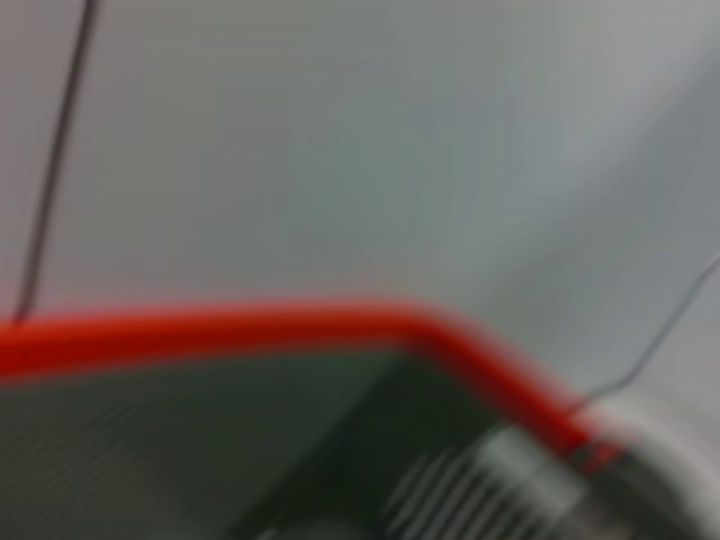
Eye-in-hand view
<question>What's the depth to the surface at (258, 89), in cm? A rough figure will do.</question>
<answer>About 27 cm</answer>
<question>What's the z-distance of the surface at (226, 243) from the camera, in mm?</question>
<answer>About 308 mm</answer>
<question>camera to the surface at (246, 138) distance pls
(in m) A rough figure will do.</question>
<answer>About 0.28 m</answer>
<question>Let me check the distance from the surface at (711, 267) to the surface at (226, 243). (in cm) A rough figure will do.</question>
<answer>About 68 cm</answer>
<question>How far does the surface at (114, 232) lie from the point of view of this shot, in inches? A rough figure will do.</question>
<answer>About 11 in</answer>
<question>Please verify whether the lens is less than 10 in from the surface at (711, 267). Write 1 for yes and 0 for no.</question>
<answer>0</answer>
